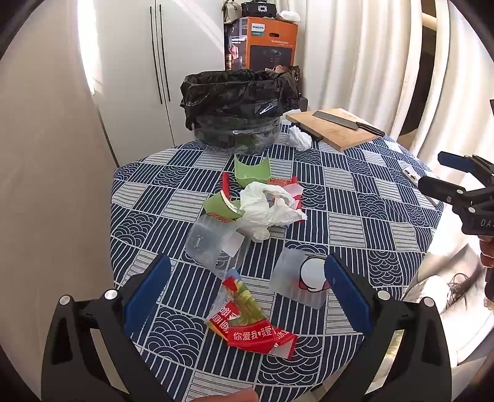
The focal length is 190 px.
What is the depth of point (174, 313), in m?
0.211
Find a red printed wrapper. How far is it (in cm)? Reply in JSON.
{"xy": [250, 325], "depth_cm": 18.7}
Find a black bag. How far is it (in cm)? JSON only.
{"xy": [239, 107], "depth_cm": 32.5}
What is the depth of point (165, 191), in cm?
37.1
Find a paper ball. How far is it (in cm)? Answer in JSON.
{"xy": [299, 138], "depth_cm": 44.5}
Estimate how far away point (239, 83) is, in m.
0.301
